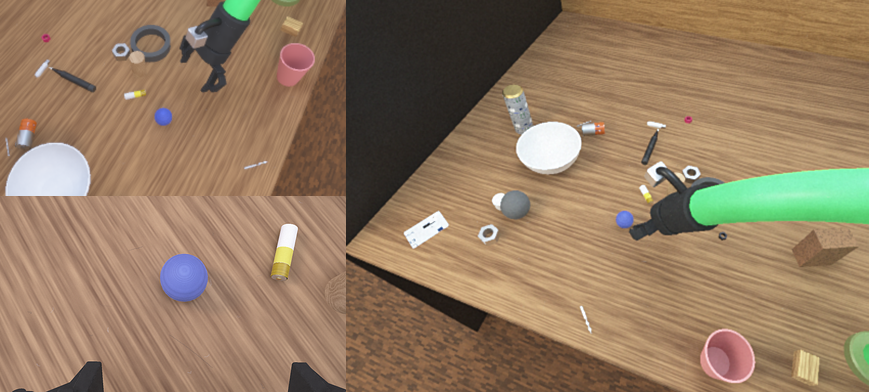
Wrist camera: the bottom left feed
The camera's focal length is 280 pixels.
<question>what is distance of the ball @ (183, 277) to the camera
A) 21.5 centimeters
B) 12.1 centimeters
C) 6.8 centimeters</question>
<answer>A</answer>
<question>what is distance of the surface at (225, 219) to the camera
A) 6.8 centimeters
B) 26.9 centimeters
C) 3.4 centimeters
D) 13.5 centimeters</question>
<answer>B</answer>
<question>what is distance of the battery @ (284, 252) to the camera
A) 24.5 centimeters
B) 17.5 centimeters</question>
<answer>A</answer>
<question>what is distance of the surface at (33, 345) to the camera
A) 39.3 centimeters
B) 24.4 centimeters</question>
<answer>B</answer>
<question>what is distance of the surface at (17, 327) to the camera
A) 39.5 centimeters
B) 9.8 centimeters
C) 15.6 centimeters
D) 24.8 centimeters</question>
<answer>D</answer>
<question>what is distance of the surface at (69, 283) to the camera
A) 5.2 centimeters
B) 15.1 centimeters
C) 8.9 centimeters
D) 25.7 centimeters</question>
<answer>D</answer>
